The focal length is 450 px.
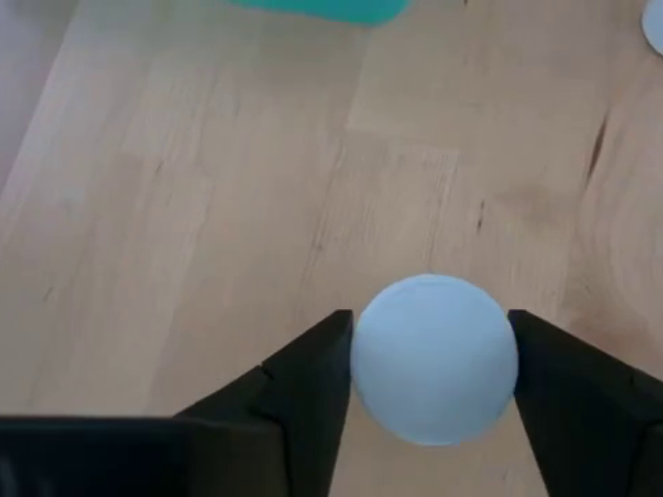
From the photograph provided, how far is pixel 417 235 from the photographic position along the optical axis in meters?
0.169

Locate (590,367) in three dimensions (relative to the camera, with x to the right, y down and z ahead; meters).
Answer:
(0.043, 0.020, 0.069)

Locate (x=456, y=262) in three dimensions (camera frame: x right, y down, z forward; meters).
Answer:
(0.047, 0.005, 0.164)

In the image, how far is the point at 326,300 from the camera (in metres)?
0.171

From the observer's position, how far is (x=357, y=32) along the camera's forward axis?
19.1cm

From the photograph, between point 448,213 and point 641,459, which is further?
point 448,213

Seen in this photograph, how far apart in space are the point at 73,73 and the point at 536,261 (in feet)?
0.709

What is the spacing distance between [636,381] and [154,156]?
190mm

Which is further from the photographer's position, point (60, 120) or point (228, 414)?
point (60, 120)

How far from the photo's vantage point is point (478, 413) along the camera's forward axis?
0.288 feet

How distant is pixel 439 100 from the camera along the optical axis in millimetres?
178

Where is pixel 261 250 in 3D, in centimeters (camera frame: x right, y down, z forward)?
(-2.7, 0.1, 18.0)

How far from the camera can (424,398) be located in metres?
0.090

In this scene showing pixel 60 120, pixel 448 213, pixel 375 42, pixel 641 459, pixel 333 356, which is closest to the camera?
pixel 641 459

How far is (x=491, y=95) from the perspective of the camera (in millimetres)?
175

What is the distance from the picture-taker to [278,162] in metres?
0.186

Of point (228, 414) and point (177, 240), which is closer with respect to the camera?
point (228, 414)

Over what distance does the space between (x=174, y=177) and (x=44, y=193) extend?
58 millimetres

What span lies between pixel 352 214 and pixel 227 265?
54 millimetres

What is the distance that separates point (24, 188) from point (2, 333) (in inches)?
2.42

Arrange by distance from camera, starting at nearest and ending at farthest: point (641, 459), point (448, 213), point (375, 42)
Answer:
point (641, 459), point (448, 213), point (375, 42)

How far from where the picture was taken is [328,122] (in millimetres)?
186

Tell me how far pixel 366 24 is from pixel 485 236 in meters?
0.104
